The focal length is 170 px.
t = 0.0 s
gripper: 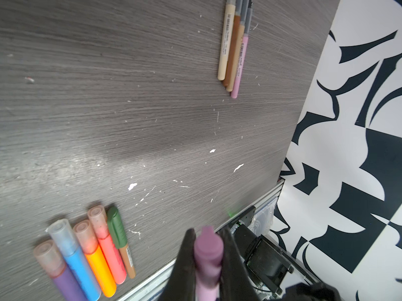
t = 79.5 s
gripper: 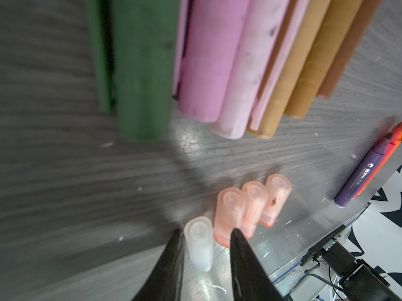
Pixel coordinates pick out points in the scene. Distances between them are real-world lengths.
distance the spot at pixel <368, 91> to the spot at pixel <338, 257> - 48 cm
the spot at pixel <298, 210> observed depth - 19 cm
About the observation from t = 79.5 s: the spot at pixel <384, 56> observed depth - 11 cm
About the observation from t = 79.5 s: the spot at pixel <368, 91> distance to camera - 12 cm
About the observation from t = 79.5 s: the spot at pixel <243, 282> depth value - 7 cm
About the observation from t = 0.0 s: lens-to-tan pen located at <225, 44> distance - 21 cm
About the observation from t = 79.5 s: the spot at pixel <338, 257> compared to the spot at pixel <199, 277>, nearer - the spot at pixel <199, 277>
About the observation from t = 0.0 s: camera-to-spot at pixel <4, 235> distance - 15 cm
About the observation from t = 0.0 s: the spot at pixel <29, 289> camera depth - 18 cm
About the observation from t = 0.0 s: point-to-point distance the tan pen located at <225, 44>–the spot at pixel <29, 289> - 33 cm
